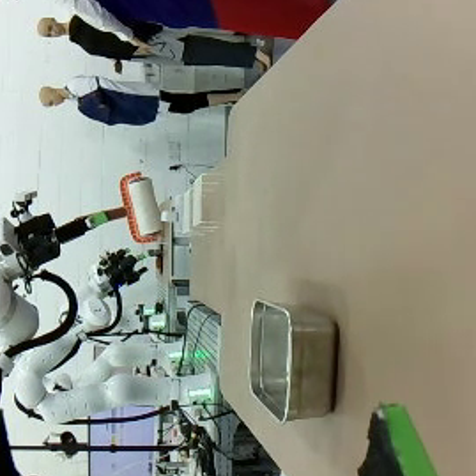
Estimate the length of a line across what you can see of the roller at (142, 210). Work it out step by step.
Physical size ≈ 12.8 cm
Opposite edges: (134, 174), (149, 241)
Size in the image = sqrt((149 - 134)^2 + (241 - 174)^2) = 69 px
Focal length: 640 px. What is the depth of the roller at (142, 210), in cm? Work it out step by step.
Depth = focal length * physical size / size in the image = 640 * 12.8 / 69 = 118.7 cm
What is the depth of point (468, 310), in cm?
42.3
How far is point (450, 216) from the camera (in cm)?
45.3
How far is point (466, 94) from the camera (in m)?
0.429
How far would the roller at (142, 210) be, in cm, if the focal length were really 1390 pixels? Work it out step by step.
Depth = focal length * physical size / size in the image = 1390 * 12.8 / 69 = 257.9 cm
